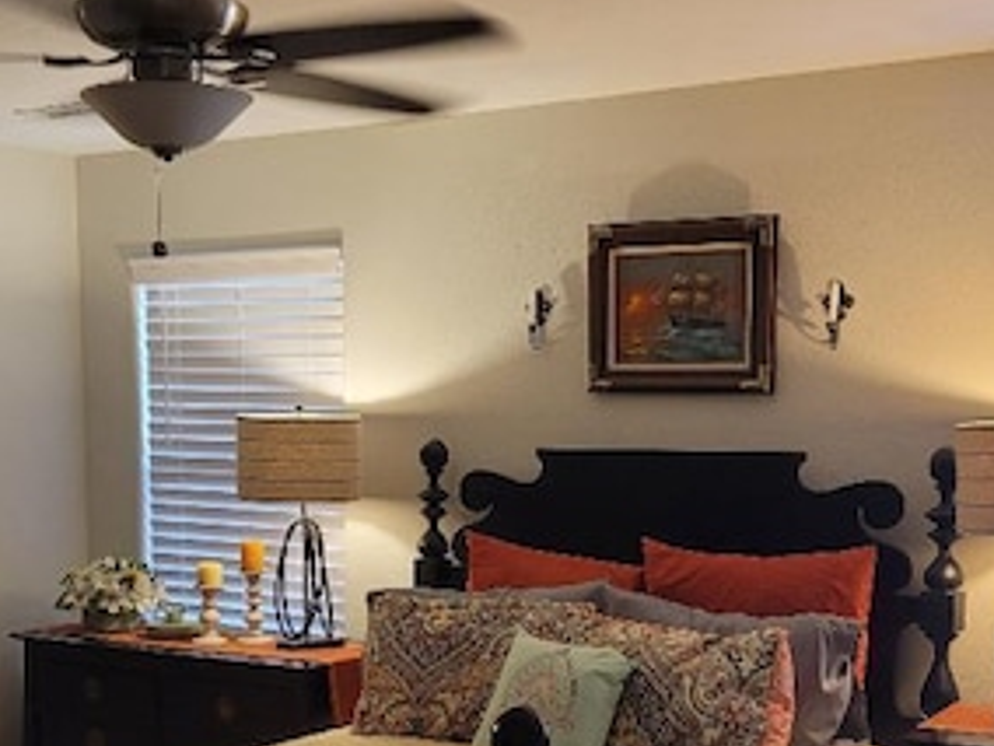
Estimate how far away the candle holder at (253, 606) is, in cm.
517.6
